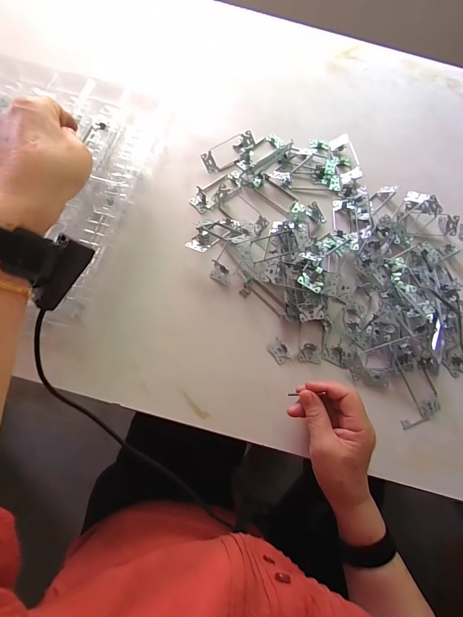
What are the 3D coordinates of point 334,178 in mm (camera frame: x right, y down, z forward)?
(180, -228, 587)

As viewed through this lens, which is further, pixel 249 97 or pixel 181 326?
pixel 249 97

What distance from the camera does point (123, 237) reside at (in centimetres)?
48.5

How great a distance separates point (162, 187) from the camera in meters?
0.550

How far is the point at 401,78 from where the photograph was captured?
69.5 cm

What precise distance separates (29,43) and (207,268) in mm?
767

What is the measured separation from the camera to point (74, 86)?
1.584ft

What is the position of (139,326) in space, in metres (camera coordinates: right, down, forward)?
(-0.128, 0.025, 0.467)

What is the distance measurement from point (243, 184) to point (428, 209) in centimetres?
30.9

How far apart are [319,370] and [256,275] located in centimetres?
16.5

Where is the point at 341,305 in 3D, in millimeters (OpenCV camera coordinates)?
(163, -5, 497)

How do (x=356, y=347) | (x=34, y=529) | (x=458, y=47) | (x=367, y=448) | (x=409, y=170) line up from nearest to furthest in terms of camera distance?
(x=367, y=448) < (x=356, y=347) < (x=409, y=170) < (x=34, y=529) < (x=458, y=47)

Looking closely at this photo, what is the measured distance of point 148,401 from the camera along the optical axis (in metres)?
0.432

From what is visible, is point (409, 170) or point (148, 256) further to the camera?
point (409, 170)

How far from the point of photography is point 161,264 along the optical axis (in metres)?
0.500

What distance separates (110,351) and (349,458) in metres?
0.313

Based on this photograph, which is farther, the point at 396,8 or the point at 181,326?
the point at 396,8

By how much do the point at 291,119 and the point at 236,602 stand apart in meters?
0.745

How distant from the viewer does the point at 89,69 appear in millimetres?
800

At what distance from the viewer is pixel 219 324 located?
491mm

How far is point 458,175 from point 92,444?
3.807 feet

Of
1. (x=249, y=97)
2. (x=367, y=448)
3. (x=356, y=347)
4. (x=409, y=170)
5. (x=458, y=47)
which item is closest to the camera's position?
(x=367, y=448)

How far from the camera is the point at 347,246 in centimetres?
53.4
